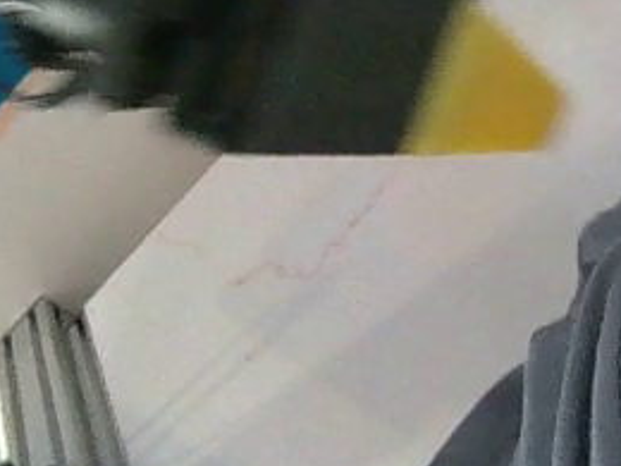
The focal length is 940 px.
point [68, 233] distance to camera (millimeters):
773
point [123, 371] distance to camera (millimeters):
633
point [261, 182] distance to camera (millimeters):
650
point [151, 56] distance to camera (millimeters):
203
